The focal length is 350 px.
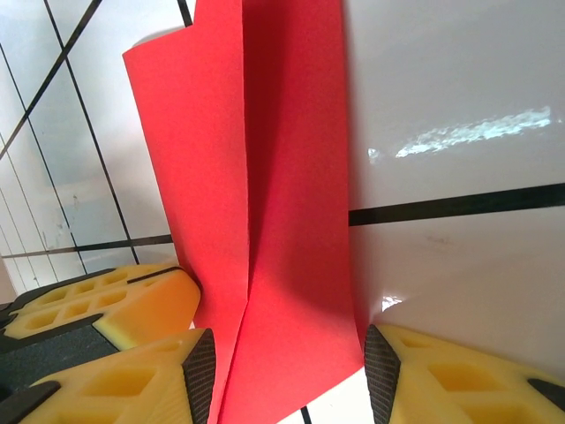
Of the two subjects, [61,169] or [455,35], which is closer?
[455,35]

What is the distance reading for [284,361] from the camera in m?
0.12

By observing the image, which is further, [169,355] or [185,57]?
[185,57]

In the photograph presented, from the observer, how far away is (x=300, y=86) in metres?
0.08

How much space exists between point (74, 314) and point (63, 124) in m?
0.13

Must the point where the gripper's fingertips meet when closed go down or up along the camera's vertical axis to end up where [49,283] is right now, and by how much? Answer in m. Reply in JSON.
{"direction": "down", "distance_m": 0.035}

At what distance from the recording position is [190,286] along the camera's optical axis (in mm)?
141

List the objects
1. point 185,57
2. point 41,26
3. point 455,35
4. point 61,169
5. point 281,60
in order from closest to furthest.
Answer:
point 455,35, point 281,60, point 185,57, point 41,26, point 61,169

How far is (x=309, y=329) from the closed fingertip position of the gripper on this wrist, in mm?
15

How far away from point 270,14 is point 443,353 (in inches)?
3.39

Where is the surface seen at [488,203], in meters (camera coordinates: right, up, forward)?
(0.039, 0.002, 0.066)

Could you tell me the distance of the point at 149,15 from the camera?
11.8 cm

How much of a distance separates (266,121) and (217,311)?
0.08 metres

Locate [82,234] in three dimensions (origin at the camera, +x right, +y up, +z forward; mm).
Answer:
(-137, -13, 237)

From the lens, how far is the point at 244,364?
13.3 cm

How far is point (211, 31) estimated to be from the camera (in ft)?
0.32

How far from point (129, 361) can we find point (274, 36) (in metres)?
0.08

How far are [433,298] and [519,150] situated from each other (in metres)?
0.04

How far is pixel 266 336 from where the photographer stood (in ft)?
0.39

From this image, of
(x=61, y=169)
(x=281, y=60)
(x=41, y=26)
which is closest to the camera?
(x=281, y=60)

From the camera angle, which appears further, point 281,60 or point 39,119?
point 39,119

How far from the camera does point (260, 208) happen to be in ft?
0.34

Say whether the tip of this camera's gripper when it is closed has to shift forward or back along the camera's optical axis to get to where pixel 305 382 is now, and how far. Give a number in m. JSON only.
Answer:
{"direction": "forward", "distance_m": 0.022}

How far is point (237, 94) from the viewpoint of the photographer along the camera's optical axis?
0.10m

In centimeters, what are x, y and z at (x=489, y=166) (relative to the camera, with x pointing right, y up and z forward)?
(3.9, 0.9, 6.4)

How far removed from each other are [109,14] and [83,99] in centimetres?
5.3

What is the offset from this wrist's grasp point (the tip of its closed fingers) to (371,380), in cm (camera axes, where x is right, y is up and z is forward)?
(2.2, -0.9, -0.1)
